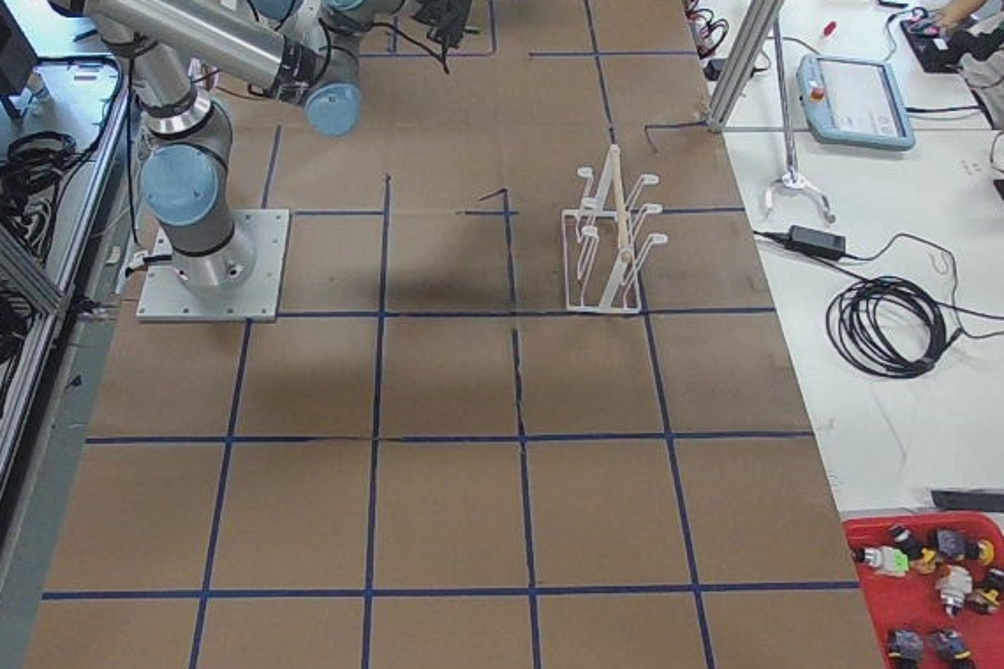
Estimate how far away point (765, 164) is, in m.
1.454
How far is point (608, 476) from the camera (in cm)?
102.6
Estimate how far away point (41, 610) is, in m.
0.933
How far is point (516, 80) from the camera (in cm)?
149.6
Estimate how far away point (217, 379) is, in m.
1.119
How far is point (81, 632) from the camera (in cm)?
92.0
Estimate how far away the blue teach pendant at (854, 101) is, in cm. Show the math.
True span: about 24.0 cm
Edges: (801, 96), (906, 106)
Apparent span = sqrt((906 - 801)^2 + (106 - 96)^2) = 105 px
Focal length: about 650 px
Distance from the camera = focal length * true span / apparent span = 650 * 24.0 / 105 = 148.6 cm
